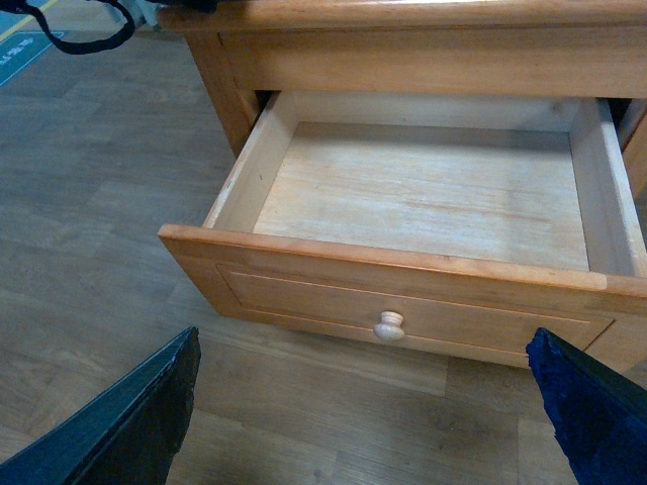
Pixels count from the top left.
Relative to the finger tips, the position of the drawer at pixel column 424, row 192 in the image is higher.
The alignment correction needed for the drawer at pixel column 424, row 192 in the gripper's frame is 9.7 cm to the right and 9.4 cm down.
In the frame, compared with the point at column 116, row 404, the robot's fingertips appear higher.
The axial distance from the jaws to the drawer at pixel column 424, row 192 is 32.5 cm.
